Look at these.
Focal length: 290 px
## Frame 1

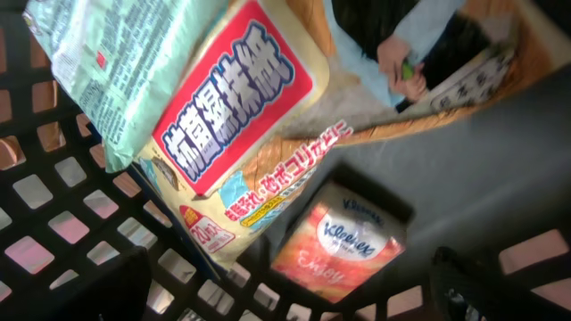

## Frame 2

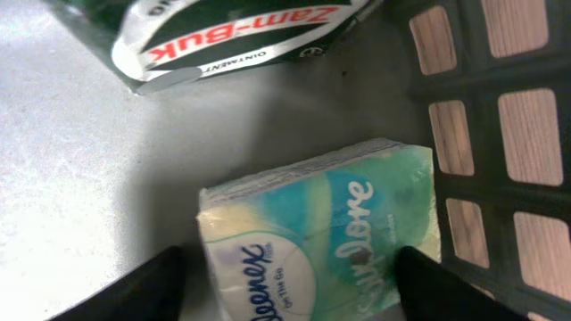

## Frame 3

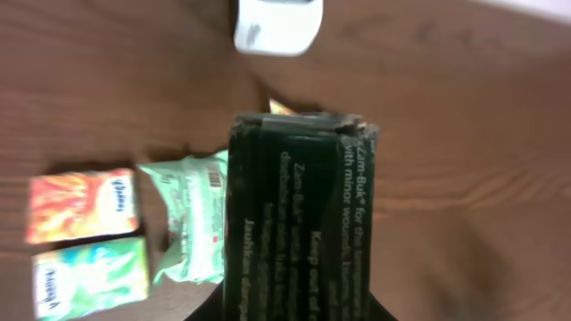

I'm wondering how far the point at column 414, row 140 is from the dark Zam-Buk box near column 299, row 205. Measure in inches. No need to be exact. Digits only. 15
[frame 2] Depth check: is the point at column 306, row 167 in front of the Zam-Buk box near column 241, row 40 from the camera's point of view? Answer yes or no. No
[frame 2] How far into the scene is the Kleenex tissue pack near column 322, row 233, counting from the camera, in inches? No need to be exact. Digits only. 3
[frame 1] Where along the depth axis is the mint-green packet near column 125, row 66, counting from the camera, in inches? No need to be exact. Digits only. 4
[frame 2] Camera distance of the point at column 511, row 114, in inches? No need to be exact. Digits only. 3
